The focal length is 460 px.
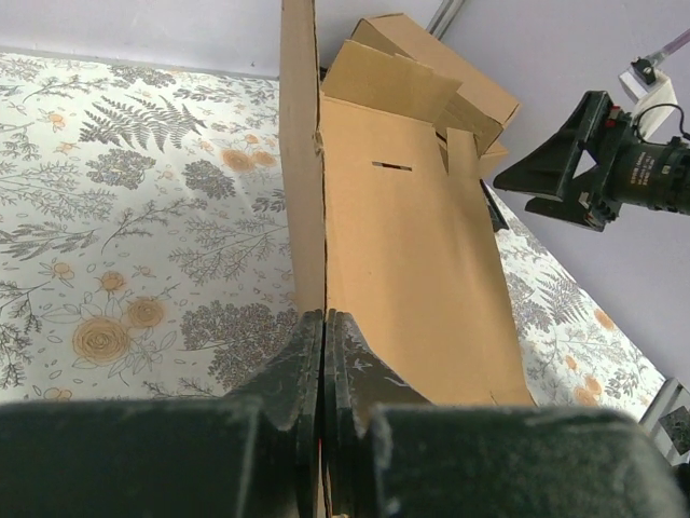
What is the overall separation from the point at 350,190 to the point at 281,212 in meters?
0.13

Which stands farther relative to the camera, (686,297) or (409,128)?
(686,297)

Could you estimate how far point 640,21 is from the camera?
69.3 centimetres

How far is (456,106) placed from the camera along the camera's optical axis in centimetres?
66.4

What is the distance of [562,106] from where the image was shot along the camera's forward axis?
78.8cm

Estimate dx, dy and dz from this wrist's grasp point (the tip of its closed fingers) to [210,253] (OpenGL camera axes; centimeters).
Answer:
(-12.6, 2.6, -29.9)

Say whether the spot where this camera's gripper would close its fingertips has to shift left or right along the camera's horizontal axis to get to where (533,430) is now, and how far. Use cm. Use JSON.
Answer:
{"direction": "right", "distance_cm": 1.8}

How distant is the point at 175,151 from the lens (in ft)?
1.70

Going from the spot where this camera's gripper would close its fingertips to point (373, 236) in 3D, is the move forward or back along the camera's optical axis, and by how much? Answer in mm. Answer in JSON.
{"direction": "forward", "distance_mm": 279}

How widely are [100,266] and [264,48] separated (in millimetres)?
482

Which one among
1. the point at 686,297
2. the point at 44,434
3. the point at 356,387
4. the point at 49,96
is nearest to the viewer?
the point at 44,434

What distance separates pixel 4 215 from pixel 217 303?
18.4cm

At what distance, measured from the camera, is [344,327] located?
0.400ft

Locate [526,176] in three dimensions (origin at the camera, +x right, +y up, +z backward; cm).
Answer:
(17.8, 8.1, -45.7)

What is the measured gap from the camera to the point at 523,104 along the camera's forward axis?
0.83 meters

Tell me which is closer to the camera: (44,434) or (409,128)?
(44,434)

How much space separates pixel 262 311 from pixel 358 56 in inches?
9.91

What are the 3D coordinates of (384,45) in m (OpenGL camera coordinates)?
(0.057, 0.308, -0.673)

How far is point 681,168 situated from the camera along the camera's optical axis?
0.40 m

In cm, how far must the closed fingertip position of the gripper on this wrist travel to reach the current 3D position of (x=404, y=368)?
25.5

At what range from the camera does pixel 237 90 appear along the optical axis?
67.0 cm

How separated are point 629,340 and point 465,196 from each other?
44.4 cm

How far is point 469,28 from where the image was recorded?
87.0cm

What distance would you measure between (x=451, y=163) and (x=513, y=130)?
39.5 cm

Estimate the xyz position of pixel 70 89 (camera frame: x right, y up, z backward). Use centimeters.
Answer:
(-30.2, 18.7, -50.2)

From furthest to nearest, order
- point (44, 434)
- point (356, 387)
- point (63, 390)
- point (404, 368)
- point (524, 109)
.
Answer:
point (524, 109), point (404, 368), point (63, 390), point (356, 387), point (44, 434)

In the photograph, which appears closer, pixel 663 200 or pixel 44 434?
pixel 44 434
